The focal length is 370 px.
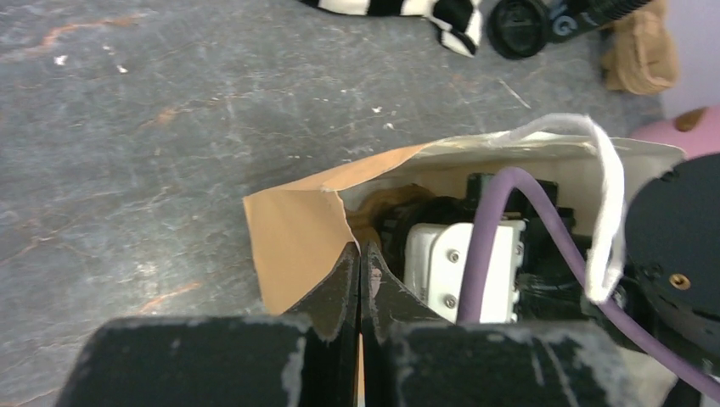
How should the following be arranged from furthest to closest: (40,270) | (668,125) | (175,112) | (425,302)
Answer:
(668,125), (175,112), (40,270), (425,302)

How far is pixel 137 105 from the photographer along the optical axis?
35.0cm

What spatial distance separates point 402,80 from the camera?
47.0 cm

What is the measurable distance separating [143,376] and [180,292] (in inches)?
14.10

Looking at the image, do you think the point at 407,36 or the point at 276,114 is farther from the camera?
the point at 407,36

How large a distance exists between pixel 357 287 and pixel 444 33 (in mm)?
472

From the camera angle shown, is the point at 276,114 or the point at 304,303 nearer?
the point at 304,303

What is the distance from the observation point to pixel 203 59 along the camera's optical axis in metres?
0.38

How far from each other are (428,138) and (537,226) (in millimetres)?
287

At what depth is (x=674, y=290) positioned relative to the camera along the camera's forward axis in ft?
0.36

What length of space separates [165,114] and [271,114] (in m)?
0.10

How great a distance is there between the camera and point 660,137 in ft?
1.95

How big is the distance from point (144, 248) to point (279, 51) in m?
0.25

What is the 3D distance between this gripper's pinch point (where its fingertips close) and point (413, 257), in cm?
3.0

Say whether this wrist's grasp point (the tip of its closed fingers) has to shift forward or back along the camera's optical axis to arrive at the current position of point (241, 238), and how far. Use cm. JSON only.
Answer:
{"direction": "forward", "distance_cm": 22.3}

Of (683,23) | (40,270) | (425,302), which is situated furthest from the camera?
(683,23)

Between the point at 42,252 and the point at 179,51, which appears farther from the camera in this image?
the point at 179,51

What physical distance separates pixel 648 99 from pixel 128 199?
32.93 inches

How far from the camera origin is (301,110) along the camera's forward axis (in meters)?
0.41

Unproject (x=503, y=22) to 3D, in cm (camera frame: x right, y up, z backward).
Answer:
(19.5, 26.0, -51.8)

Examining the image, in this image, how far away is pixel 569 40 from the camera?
23.92 inches

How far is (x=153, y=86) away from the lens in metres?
0.36

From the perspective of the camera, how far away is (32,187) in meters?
0.31

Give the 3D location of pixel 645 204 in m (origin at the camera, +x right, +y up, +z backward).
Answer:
(0.097, 0.000, -0.126)

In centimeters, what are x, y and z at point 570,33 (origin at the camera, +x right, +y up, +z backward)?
(31.0, 26.0, -55.1)

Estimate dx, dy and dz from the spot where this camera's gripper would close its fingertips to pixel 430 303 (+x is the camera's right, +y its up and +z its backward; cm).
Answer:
(3.0, -2.4, -0.9)

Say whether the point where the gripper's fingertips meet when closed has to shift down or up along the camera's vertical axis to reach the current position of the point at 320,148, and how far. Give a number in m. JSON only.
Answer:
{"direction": "up", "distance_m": 0.082}
